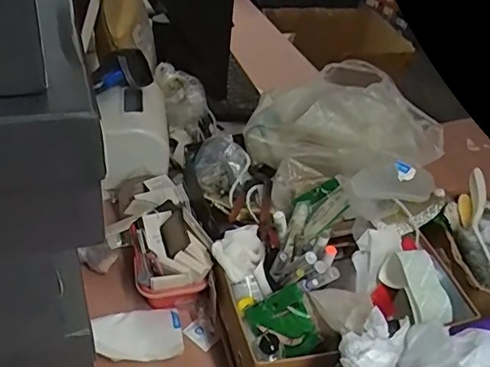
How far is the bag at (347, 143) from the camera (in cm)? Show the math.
Edges: (258, 102), (433, 190)
True span ≈ 30.1 cm
Apparent span = sqrt((433 - 258)^2 + (190 - 102)^2) = 196 px
Focal length ≈ 510 px
Depth = focal length * true span / apparent span = 510 * 30.1 / 196 = 78.3 cm
